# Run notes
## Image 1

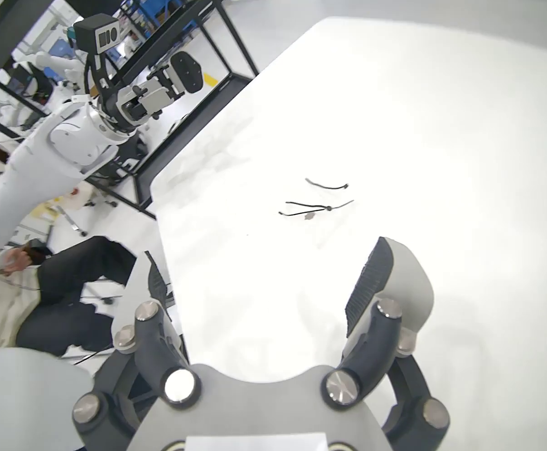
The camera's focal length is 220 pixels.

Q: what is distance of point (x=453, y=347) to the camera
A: 17.0cm
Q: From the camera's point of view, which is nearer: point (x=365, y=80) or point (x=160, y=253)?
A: point (x=365, y=80)
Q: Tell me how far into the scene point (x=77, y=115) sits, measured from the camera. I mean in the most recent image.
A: 33.8cm
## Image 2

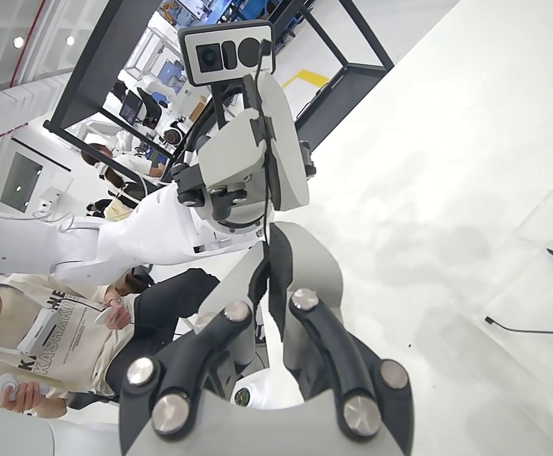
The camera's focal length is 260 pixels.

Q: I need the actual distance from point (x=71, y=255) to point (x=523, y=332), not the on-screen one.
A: 52.6cm
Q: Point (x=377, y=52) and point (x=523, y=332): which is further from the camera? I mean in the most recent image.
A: point (x=377, y=52)
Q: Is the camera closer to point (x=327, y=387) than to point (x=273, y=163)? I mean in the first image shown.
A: yes
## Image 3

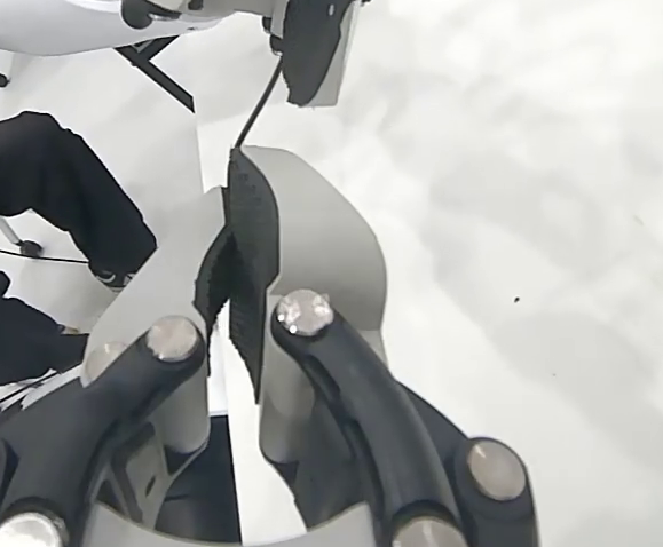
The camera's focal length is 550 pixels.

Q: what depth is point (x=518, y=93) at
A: 27.7cm
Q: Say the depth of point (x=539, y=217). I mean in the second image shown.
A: 18.1cm
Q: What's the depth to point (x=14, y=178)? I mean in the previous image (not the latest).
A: 290.0cm
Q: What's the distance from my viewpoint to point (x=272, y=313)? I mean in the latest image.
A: 8.7cm
